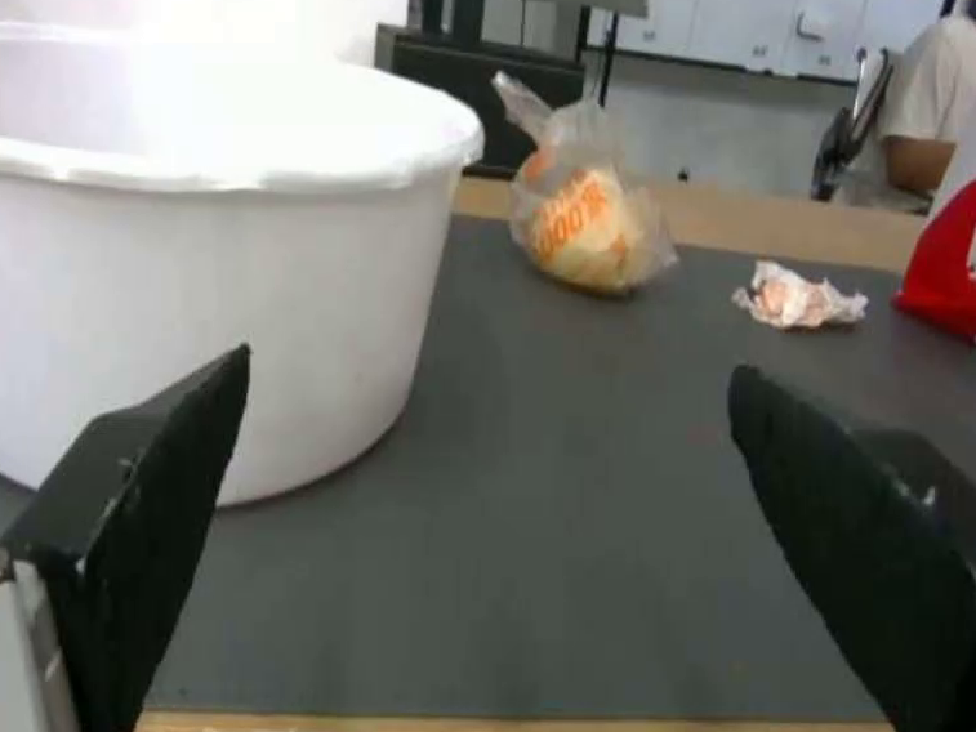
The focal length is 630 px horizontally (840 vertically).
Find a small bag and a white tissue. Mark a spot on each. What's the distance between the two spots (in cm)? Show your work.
Small bag: pixel (588, 232), depth ~ 38.7 cm
White tissue: pixel (781, 297), depth ~ 41.6 cm
Offset in the image plane ~ 13.9 cm
Depth offset = 41.6 - 38.7 = 2.9 cm
Total distance = sqrt(offset in the image plane**2 + depth offset**2) = sqrt(13.9**2 + 2.9**2) = 14.2 cm
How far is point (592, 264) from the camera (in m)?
0.39
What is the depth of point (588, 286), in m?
0.40
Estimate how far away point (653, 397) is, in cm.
31.2
